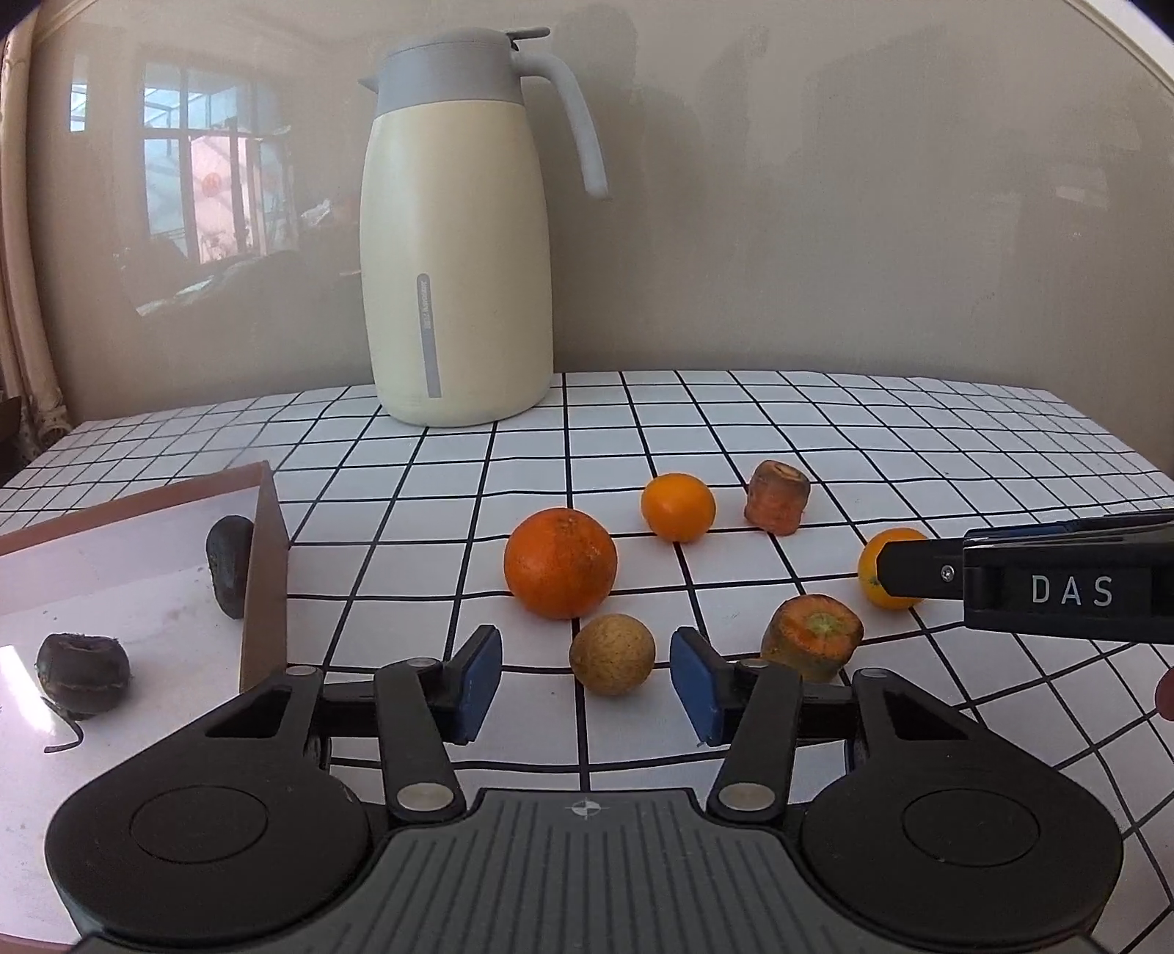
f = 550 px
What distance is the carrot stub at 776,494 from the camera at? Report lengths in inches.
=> 9.5 in, roughly.
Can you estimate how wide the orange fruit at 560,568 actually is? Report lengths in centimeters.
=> That'd be about 4.1 cm.
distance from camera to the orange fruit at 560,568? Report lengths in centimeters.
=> Its depth is about 19.0 cm.
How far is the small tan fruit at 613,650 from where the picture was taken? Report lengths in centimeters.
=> 16.4 cm, roughly.
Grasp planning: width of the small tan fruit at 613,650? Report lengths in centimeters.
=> Something like 2.7 cm.
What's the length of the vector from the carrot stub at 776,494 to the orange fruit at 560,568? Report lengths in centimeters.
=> It comes to 11.3 cm.
